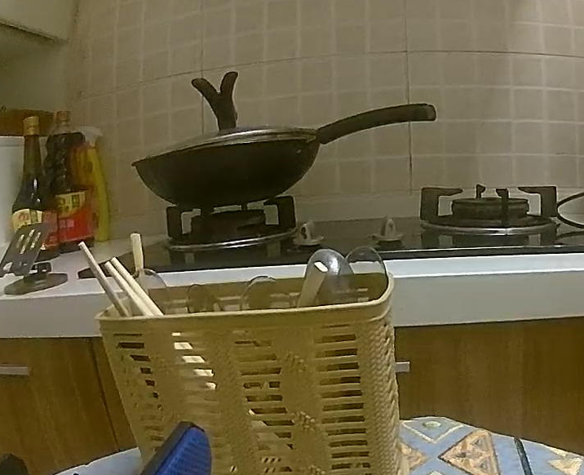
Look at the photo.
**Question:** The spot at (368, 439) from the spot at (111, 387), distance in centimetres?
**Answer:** 40.2 cm.

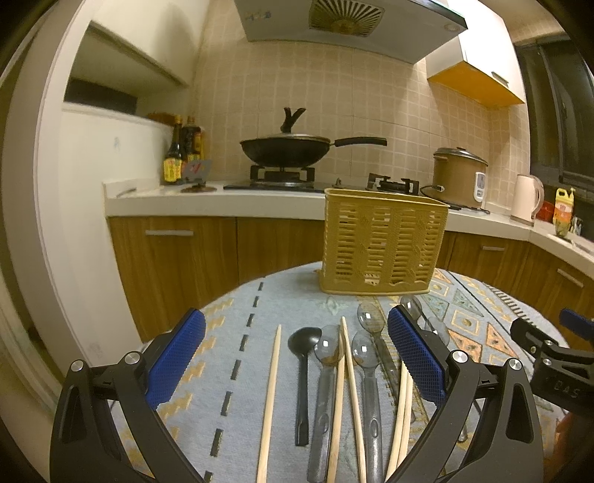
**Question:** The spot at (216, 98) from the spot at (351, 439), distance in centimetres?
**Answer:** 122.5 cm.

